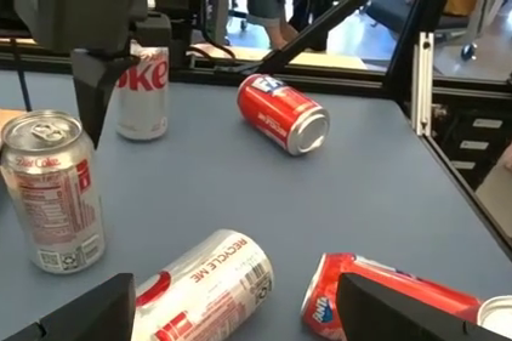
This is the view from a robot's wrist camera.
Want the slim can at (432, 293) closer to the image centre? Push it from which side, right or left?
right

If a push sent the silver-red can at (278, 109) sliding toward the slim can at (432, 293), which direction would it head from the camera's viewpoint, right or left?
right

If a sonar at the camera pinged, whose echo would come back last, the silver-and-red can at (203, 295) or the silver-red can at (278, 109)?
the silver-red can

Were the silver-red can at (278, 109) dragged directly away from the gripper, would it drift left or right in this view?
right

